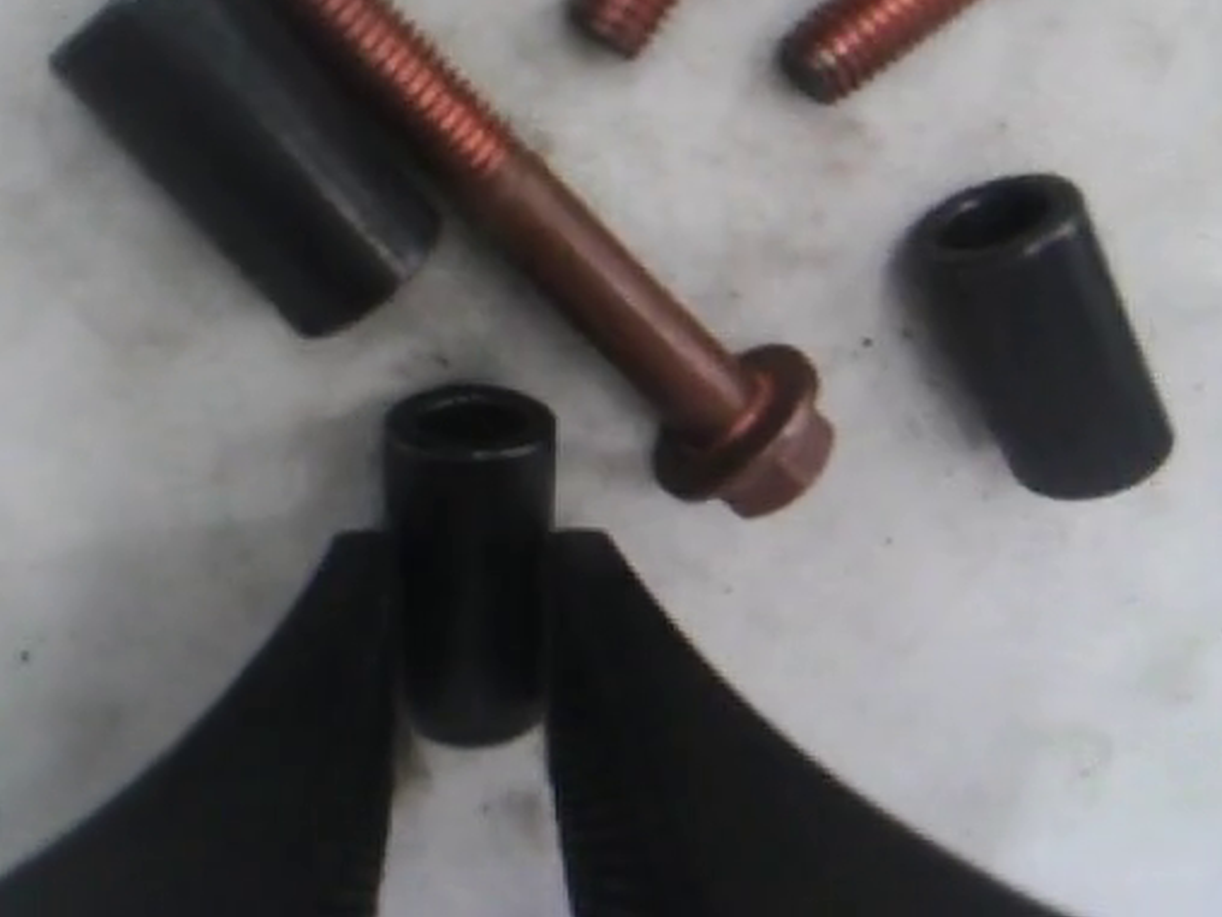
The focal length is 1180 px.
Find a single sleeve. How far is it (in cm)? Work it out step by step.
Location: (467, 489)
Opposite edges: (469, 383), (469, 747)
Apparent size = 747 - 383 = 364 px
True size ~ 3.6 cm
Depth = focal length * true size / apparent size = 1180 * 3.6 / 364 = 11.7 cm
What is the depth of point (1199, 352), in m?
0.15
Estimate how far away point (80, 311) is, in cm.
11.4
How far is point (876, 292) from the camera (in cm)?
13.3
